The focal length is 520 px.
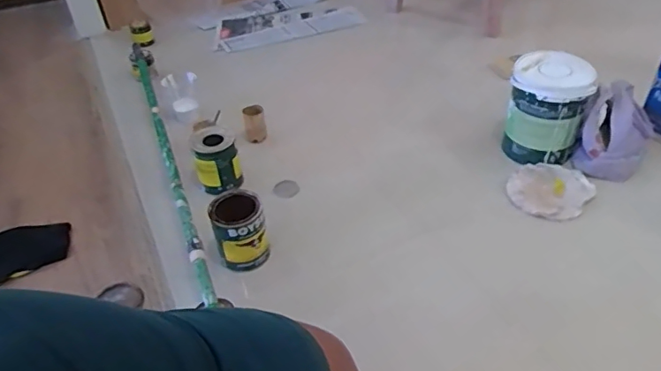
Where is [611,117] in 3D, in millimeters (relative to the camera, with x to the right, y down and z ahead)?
(620, -151, 1142)

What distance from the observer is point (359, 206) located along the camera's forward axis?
3.956ft

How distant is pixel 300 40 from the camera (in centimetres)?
185.5

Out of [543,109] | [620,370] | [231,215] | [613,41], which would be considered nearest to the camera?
[620,370]

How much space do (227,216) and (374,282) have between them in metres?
0.322

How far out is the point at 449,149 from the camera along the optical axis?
142.8cm

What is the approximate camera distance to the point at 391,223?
1.176 meters

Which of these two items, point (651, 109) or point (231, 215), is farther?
point (651, 109)

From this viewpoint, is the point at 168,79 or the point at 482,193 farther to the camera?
the point at 168,79

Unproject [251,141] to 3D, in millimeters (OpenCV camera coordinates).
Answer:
(-209, -116, 1372)

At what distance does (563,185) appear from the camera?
3.804 ft

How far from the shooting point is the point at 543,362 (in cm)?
79.4

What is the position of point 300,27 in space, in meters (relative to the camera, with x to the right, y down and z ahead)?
(-0.111, -0.576, 1.894)

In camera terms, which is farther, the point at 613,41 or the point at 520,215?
the point at 613,41

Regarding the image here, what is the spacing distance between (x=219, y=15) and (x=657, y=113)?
1.501 meters

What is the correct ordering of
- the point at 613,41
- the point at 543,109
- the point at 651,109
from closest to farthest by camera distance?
the point at 543,109
the point at 651,109
the point at 613,41

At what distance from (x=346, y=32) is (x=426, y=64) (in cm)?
31.6

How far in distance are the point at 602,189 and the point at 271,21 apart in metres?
1.305

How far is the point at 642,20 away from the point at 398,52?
1.089 metres

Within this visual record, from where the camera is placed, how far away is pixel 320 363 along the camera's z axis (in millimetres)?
379

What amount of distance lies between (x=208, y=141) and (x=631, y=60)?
1.854 meters

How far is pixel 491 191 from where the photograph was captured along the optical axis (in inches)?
47.07

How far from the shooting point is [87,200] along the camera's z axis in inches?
49.48
